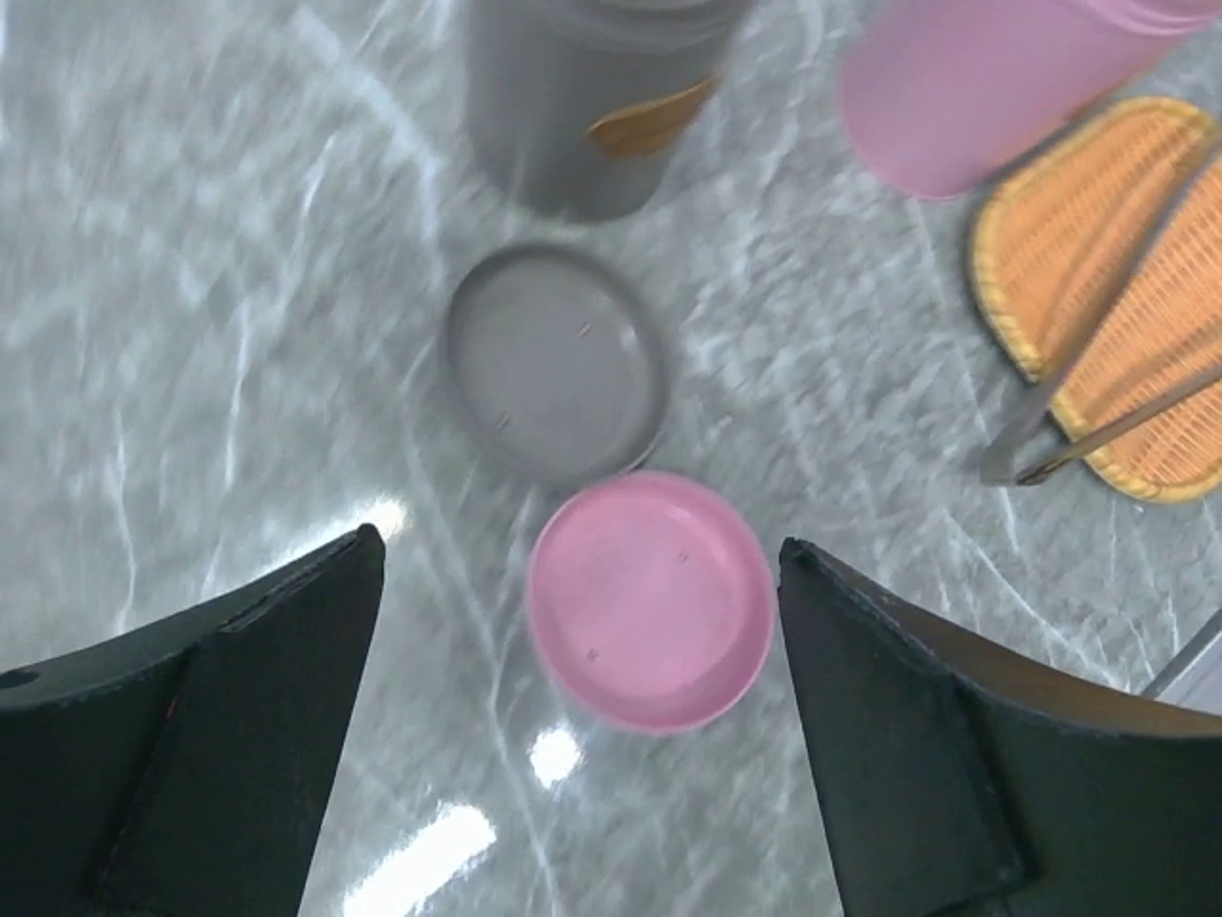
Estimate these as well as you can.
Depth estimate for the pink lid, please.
Roughly 13.6 in.
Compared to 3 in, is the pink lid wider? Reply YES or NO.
YES.
